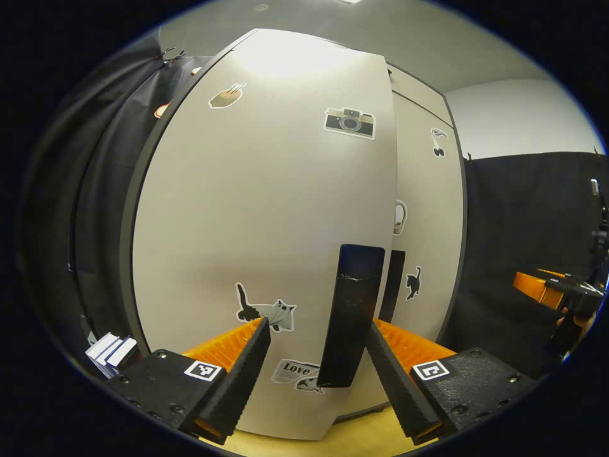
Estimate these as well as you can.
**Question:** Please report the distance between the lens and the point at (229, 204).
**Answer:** The camera is 0.130 metres from the point at (229, 204).

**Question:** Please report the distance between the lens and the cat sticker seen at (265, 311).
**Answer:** The camera is 0.125 metres from the cat sticker seen at (265, 311).

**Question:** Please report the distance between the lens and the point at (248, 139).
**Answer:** The camera is 0.136 metres from the point at (248, 139).

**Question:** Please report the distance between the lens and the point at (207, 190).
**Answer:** The camera is 0.131 metres from the point at (207, 190).

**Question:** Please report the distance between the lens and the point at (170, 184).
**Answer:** The camera is 0.129 metres from the point at (170, 184).

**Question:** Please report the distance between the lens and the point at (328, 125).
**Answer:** The camera is 0.140 metres from the point at (328, 125).

